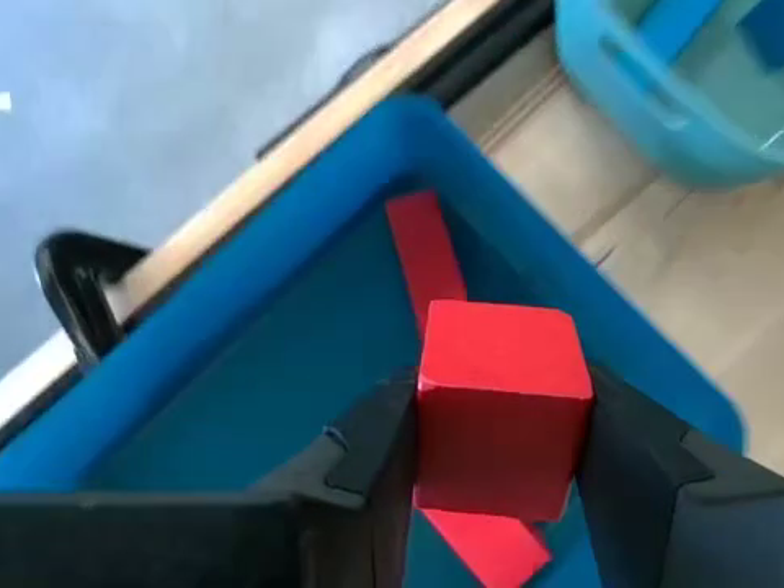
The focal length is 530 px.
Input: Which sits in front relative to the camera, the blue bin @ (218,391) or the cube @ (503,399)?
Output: cube
